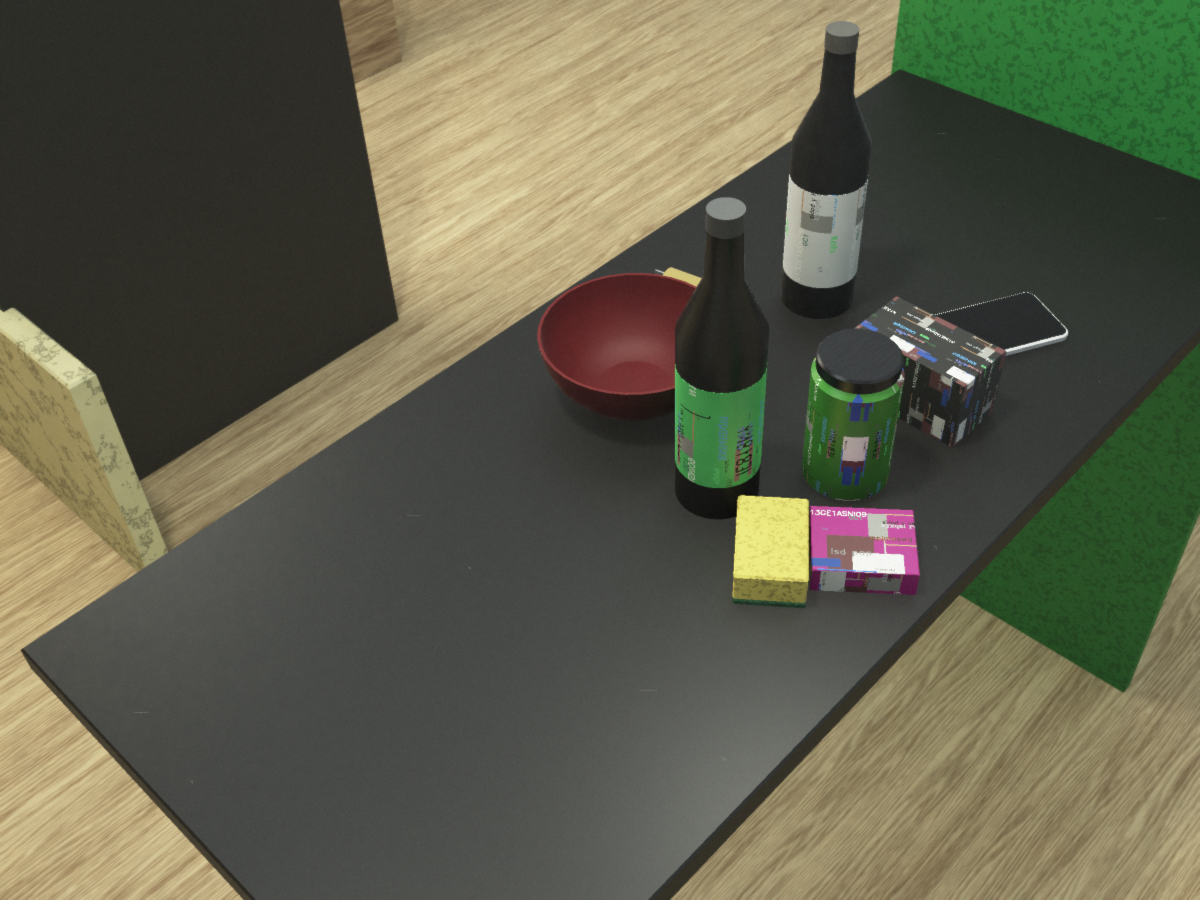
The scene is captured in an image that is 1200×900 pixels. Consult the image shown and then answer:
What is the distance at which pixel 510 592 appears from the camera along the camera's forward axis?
111.2 centimetres

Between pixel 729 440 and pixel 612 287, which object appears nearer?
pixel 729 440

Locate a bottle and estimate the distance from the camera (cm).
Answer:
(827,188), 125.0 cm

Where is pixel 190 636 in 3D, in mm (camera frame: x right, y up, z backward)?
(-341, -155, -1092)

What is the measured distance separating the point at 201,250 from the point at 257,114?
261 millimetres

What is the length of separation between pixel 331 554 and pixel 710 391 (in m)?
0.365

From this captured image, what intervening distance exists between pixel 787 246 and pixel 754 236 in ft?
0.473

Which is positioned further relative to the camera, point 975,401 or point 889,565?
point 975,401

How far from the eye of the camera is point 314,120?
2391 millimetres

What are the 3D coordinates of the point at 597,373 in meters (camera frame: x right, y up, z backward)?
(-0.002, 0.076, -1.303)

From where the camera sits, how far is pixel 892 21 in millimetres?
3699

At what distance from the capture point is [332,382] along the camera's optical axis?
2.674 m

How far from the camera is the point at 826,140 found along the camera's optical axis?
1.224 m

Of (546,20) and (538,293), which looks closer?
(538,293)

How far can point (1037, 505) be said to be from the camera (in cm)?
117.9

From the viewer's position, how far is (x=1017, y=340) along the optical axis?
4.296 ft

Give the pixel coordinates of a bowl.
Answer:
(616, 343)

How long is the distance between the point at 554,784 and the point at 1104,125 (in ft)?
3.517

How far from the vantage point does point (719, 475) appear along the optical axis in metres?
1.124
